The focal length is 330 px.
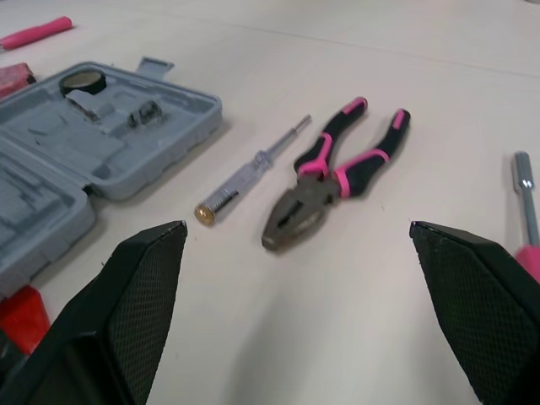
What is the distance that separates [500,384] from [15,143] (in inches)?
12.36

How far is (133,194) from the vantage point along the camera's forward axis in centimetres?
21.5

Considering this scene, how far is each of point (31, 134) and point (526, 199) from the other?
1.145 feet

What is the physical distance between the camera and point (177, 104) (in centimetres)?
27.5

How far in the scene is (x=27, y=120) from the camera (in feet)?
0.94

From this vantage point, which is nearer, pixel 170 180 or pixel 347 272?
pixel 347 272

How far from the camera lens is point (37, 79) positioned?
0.36 metres

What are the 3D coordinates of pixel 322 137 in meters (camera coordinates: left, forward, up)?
(-0.038, 0.217, 0.044)

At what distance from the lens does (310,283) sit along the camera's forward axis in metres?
0.16

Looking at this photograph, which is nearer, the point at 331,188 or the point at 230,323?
the point at 230,323

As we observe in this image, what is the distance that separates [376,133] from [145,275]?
202mm

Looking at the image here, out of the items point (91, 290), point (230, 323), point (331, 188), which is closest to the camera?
point (91, 290)

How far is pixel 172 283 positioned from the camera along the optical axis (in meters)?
0.09

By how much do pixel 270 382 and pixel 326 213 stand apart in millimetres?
94

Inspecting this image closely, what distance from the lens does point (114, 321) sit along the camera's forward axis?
5.8 cm

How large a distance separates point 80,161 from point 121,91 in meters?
0.11

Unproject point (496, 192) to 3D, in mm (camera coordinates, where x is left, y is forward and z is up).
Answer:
(-131, 182, 7)

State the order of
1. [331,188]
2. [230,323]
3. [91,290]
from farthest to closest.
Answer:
1. [331,188]
2. [230,323]
3. [91,290]

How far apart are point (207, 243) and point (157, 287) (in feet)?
0.35

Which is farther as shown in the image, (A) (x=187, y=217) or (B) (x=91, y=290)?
(A) (x=187, y=217)

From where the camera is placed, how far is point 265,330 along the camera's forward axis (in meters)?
0.15

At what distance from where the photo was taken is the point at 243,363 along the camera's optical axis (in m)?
0.14

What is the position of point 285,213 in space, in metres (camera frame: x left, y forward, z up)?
(-0.011, 0.179, -0.005)
